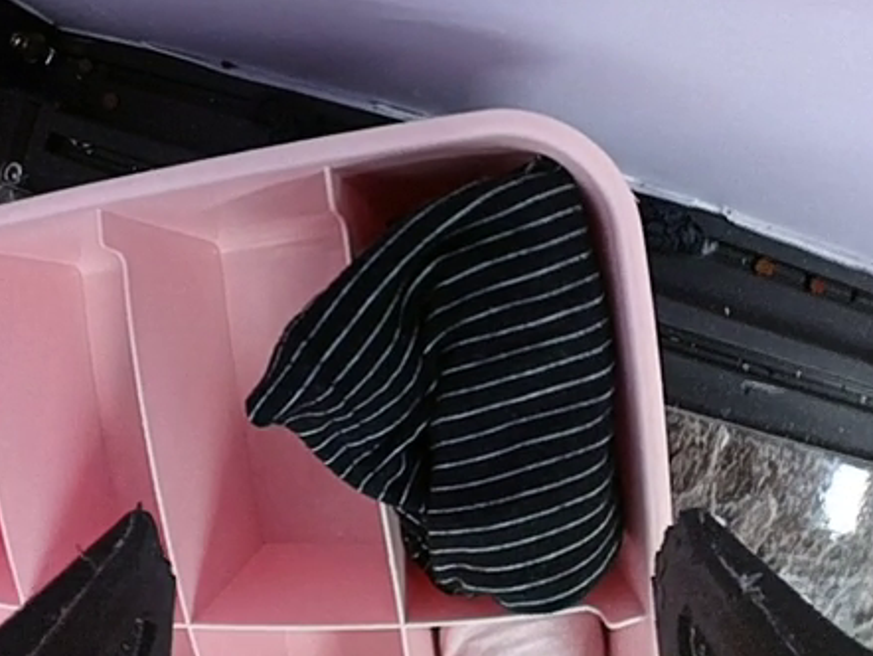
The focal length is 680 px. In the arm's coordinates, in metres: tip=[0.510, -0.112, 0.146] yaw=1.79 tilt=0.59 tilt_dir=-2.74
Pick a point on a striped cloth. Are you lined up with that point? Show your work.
Striped cloth: pixel (443, 378)
Where the gripper would land: (440, 505)
Offset right in the image ≈ 0.001 m
Offset up in the image ≈ 0.028 m
Image right, in the arm's axes = (cos(yaw), sin(yaw)) = (cos(1.79), sin(1.79)) = (-0.217, 0.976)
Image up, in the arm's axes = (-sin(yaw), cos(yaw)) = (-0.976, -0.217)
Move = offset right * image right + offset up * image up = 0.001 * (-0.217, 0.976) + 0.028 * (-0.976, -0.217) = (-0.028, -0.005) m
Target = tip + move = (0.510, -0.112) + (-0.028, -0.005) = (0.482, -0.117) m
Distance to move = sqrt((-0.028)^2 + (-0.005)^2) = 0.028 m
Lined up (within 0.02 m)? 0.028 >= 0.02, so no
